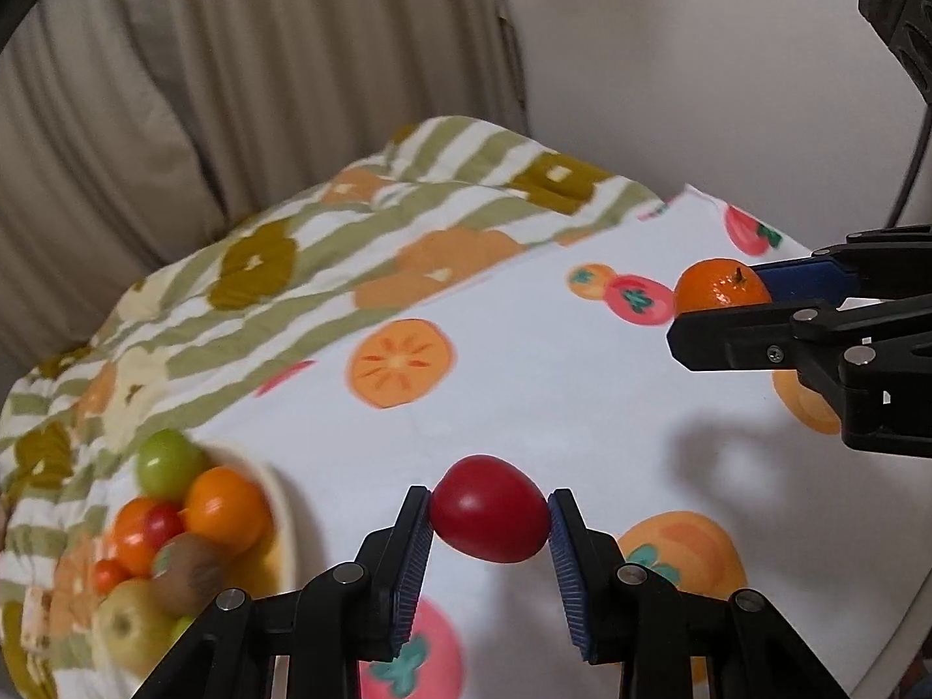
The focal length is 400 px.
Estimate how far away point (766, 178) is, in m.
0.58
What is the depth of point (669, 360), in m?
0.26
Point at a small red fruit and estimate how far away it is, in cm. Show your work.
Position in the image: (488, 510)
Edge pixels: (464, 553), (519, 471)
Size in pixels = sqrt((519 - 464)**2 + (553 - 471)**2) = 99 px
True size ~ 2.8 cm
Depth = focal length * true size / size in pixels = 400 * 2.8 / 99 = 11.3 cm
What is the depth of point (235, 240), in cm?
78.2
